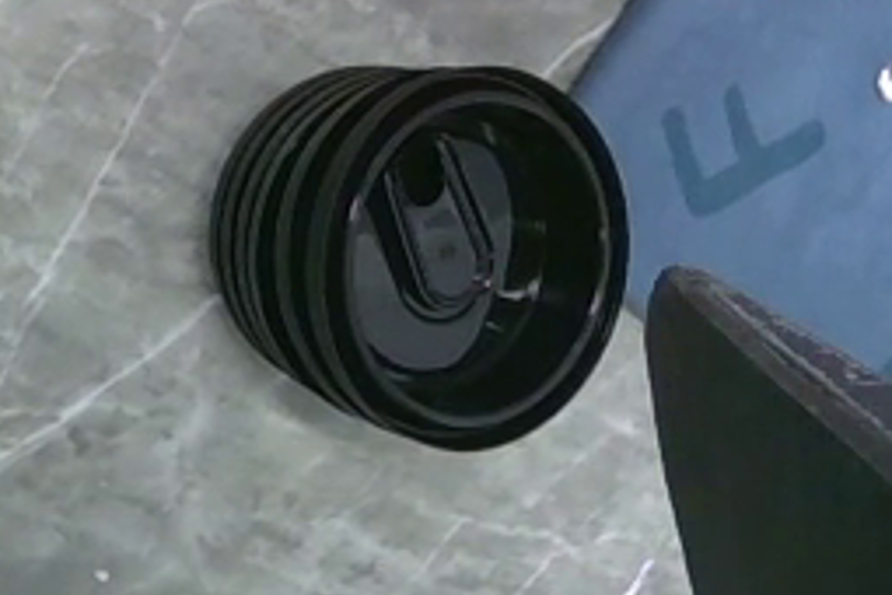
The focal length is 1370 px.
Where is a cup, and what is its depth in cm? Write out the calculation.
Location: (414, 225)
Opposite edges: (210, 254), (626, 264)
Apparent size = sqrt((626 - 210)^2 + (264 - 254)^2) = 416 px
Physical size ≈ 10.5 cm
Depth = focal length * physical size / apparent size = 1370 * 10.5 / 416 = 34.6 cm
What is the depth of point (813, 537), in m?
0.101
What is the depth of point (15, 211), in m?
0.365
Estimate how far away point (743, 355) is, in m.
0.118
